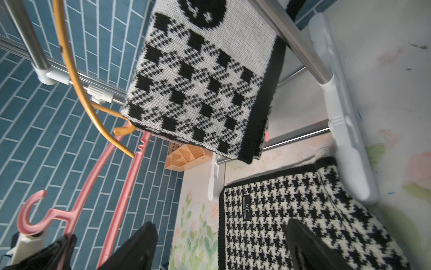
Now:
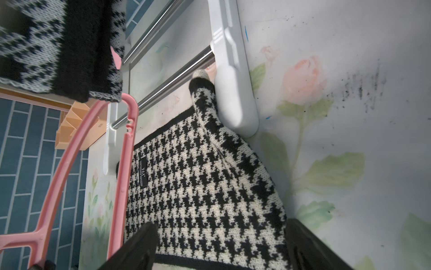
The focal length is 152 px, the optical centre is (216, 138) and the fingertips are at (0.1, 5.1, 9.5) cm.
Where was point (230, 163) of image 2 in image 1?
[357, 230]
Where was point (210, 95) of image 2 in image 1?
[336, 169]
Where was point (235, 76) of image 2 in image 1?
[359, 157]
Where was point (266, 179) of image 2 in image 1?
[401, 255]
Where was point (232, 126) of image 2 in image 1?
[359, 199]
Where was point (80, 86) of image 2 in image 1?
[249, 154]
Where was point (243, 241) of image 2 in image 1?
out of view
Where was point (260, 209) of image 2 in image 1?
out of view
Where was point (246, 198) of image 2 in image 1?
[374, 264]
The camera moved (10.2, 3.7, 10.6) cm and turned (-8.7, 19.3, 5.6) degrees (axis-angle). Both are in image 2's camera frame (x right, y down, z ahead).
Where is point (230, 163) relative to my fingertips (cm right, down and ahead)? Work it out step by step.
In image 1: (357, 230)
Lens distortion: small
Corrected for the turn = (357, 230) rotated by (8.7, -19.3, -5.6) degrees = (282, 178)
Disparity in x = 282 - 230 = 52 px
Pixels from centre = 282 - 216 = 66 px
Depth = (focal length * move right - pixels from centre * move ahead) / disparity = (152 * 10.2 - 66 * 10.6) / 52 = (1550.4 - 699.6) / 52 = 850.8 / 52 = 16.4 cm
Right of the camera ≈ 1.5 cm
Down from the camera ≈ 2.5 cm
Offset = (right, down, depth) - fingertips = (1.5, 2.5, 16.4) - (0.1, 5.1, 9.5) = (1.4, -2.6, 6.9) cm
Between the fingers? no
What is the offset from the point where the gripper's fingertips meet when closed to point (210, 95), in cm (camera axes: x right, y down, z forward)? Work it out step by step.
In image 1: (336, 169)
Lens distortion: small
Corrected for the turn = (336, 169) rotated by (8.7, -19.3, -5.6) degrees = (268, 135)
Disparity in x = 268 - 210 = 58 px
Pixels from centre = 268 - 216 = 52 px
Depth = (focal length * move right - pixels from centre * move ahead) / disparity = (152 * 10.2 - 52 * 10.6) / 58 = (1550.4 - 551.2) / 58 = 999.2 / 58 = 17.2 cm
Right of the camera ≈ -0.7 cm
Down from the camera ≈ -4.6 cm
Offset = (right, down, depth) - fingertips = (-0.7, -4.6, 17.2) - (0.1, 5.1, 9.5) = (-0.8, -9.7, 7.7) cm
Between the fingers? no
